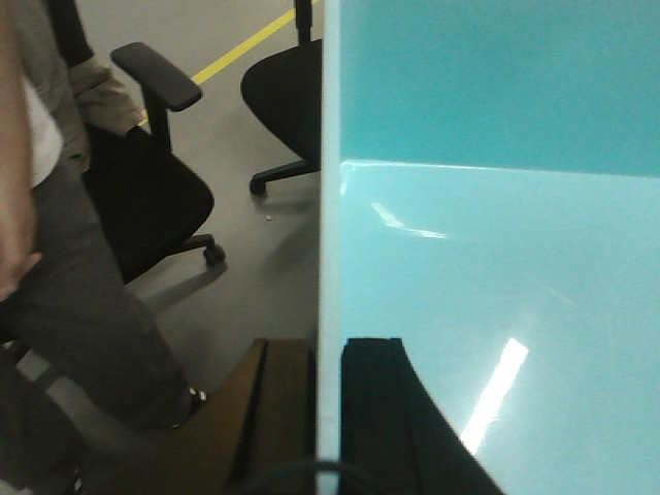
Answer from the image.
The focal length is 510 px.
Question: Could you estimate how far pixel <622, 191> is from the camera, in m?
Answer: Approximately 0.226 metres.

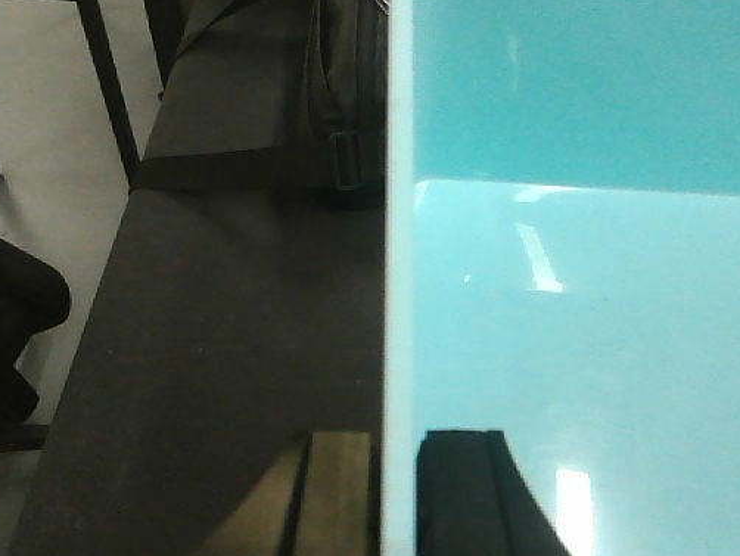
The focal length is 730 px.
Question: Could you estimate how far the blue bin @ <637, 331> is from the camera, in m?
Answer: Approximately 0.208 metres.

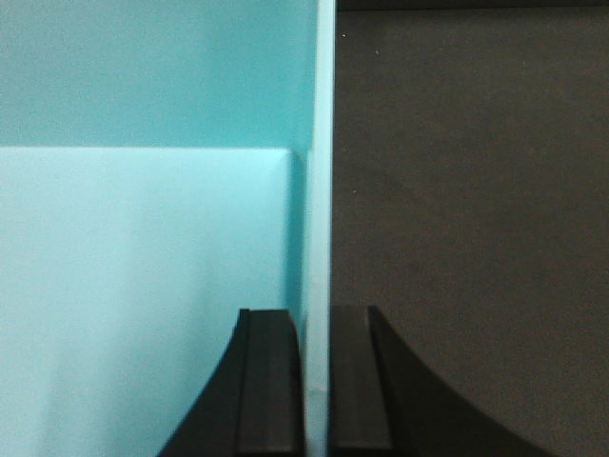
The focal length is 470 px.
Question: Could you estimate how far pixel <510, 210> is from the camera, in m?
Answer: Approximately 0.564 metres.

